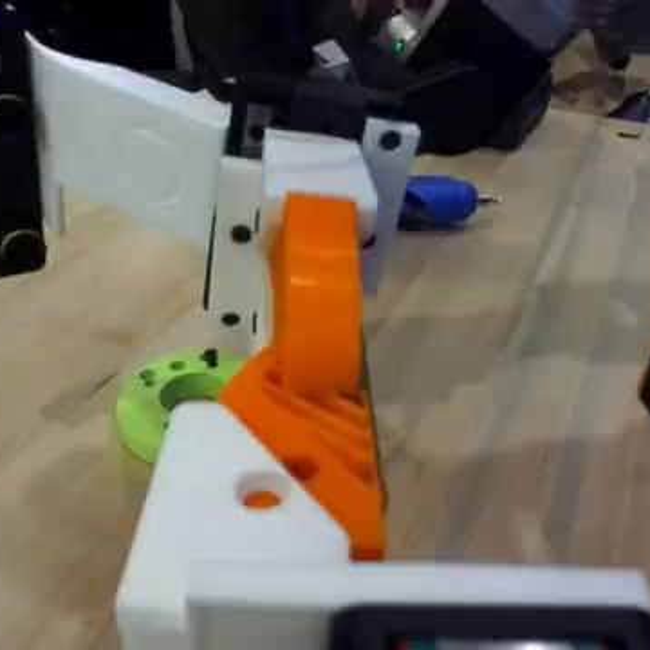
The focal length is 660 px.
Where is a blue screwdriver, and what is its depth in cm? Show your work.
Location: (443, 197)
Edges: (449, 177), (449, 226)
Span in pixels = 226 - 177 = 49 px
Physical span: about 4.4 cm
Depth = focal length * physical span / span in pixels = 660 * 4.4 / 49 = 59.3 cm
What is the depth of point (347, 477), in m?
0.14
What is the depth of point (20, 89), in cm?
27.9
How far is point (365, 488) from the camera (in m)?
0.14
